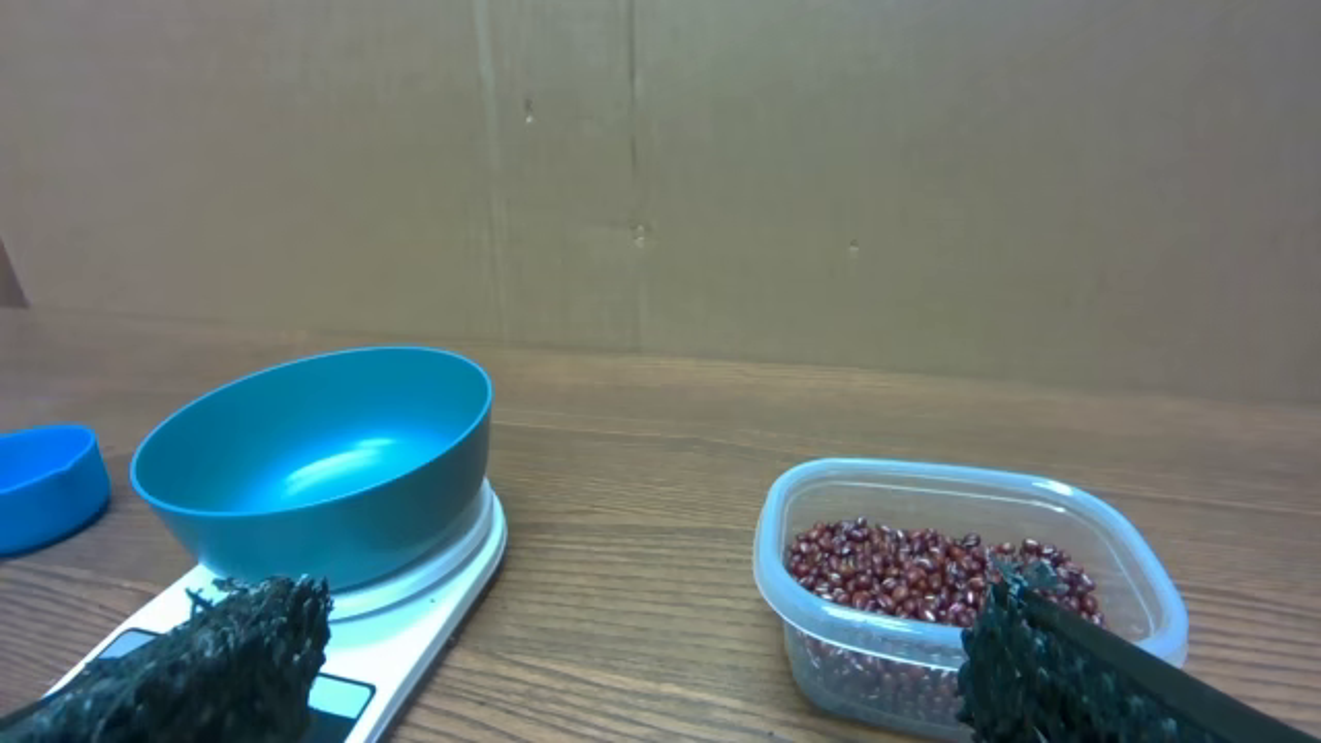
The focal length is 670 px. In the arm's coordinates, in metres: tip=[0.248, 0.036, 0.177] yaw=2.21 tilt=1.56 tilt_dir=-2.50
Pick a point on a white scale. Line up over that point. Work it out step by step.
White scale: pixel (397, 618)
Spot straight below the gripper: below the image
Gap right in the image: about -0.128 m
Gap up in the image: about 0.167 m
Image right, in the arm's axes = (cos(yaw), sin(yaw)) = (cos(2.21), sin(2.21)) = (-0.597, 0.803)
Image up, in the arm's axes = (-sin(yaw), cos(yaw)) = (-0.803, -0.597)
Move = gap right * image right + gap up * image up = -0.128 * (-0.597, 0.803) + 0.167 * (-0.803, -0.597) = (-0.058, -0.202) m
Target = tip + move = (0.248, 0.036) + (-0.058, -0.202) = (0.190, -0.166) m
Distance to move = sqrt((-0.058)^2 + (-0.202)^2) = 0.210 m
Lined up already (within 0.02 m)? 0.210 >= 0.02, so no
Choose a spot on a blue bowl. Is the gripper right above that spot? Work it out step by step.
Blue bowl: pixel (310, 473)
Spot straight below the gripper: below the image
Gap right in the image: about -0.209 m
Gap up in the image: about 0.260 m
Image right, in the arm's axes = (cos(yaw), sin(yaw)) = (cos(2.21), sin(2.21)) = (-0.597, 0.803)
Image up, in the arm's axes = (-sin(yaw), cos(yaw)) = (-0.803, -0.597)
Move = gap right * image right + gap up * image up = -0.209 * (-0.597, 0.803) + 0.260 * (-0.803, -0.597) = (-0.084, -0.323) m
Target = tip + move = (0.248, 0.036) + (-0.084, -0.323) = (0.164, -0.287) m
Distance to move = sqrt((-0.084)^2 + (-0.323)^2) = 0.334 m
Lined up (within 0.02 m)? 0.334 >= 0.02, so no
